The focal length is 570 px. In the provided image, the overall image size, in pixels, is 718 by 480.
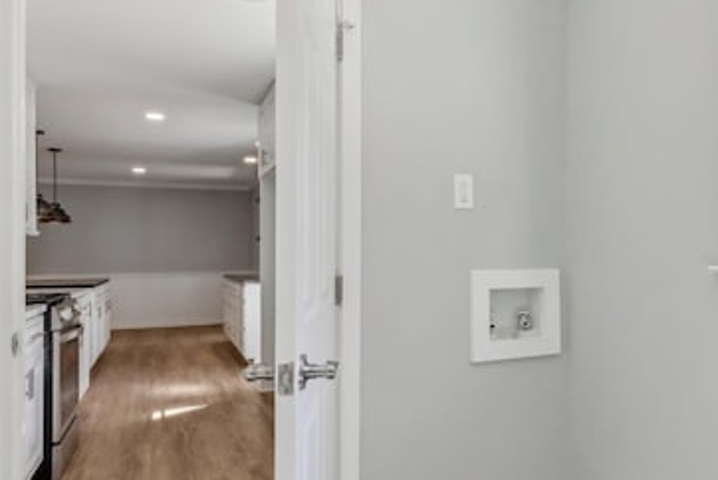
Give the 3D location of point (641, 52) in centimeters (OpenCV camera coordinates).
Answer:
(90, -60, 173)

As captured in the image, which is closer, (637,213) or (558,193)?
(637,213)

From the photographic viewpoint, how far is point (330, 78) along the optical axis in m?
1.69

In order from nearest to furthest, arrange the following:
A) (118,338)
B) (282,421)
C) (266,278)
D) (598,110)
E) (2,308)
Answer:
(282,421), (2,308), (598,110), (266,278), (118,338)

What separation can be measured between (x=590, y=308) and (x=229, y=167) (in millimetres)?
7481

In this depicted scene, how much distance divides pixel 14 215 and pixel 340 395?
980 millimetres

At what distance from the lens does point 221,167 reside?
8.84m

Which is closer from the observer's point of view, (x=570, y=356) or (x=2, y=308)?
(x=2, y=308)

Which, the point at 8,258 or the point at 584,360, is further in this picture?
the point at 584,360

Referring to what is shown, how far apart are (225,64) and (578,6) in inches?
111

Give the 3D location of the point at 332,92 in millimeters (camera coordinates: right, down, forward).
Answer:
(-65, -427, 1733)

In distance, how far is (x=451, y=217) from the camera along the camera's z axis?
192 centimetres

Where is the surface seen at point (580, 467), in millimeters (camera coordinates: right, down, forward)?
(811, 835, 1944)

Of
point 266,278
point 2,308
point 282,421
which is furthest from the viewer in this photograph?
point 266,278

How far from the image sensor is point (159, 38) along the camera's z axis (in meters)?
3.83

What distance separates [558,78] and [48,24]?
3.03 m

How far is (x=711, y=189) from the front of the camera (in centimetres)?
146

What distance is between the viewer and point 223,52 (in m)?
4.01

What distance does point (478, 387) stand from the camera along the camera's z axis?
75.8 inches

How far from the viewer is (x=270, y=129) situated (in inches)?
189

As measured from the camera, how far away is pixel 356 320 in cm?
180

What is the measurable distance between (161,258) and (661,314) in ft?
32.7

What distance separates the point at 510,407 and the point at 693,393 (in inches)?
25.4
